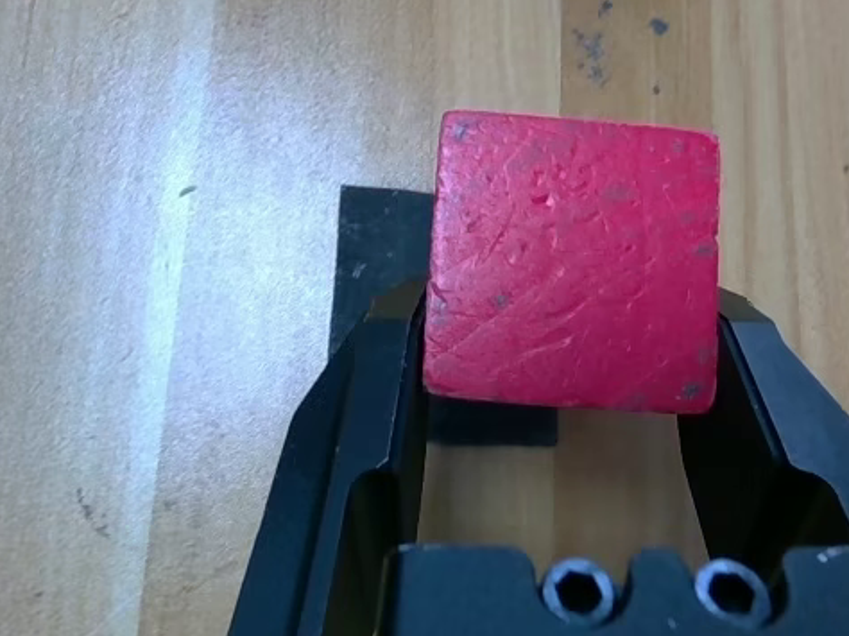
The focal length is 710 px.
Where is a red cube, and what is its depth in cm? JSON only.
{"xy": [570, 262], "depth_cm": 10.0}
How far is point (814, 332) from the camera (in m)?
0.163
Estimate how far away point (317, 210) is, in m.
0.153
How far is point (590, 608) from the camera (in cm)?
6.1
